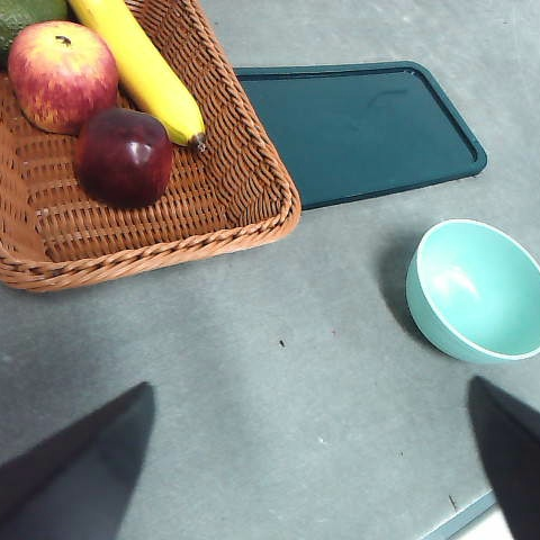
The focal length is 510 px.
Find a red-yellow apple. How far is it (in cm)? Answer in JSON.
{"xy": [61, 64], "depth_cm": 32.9}
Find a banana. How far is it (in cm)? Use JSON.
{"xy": [149, 78], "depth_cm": 38.2}
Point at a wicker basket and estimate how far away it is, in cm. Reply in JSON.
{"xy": [43, 236], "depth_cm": 33.6}
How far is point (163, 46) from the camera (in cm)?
44.5
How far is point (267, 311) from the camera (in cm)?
37.6
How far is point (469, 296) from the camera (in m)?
0.455
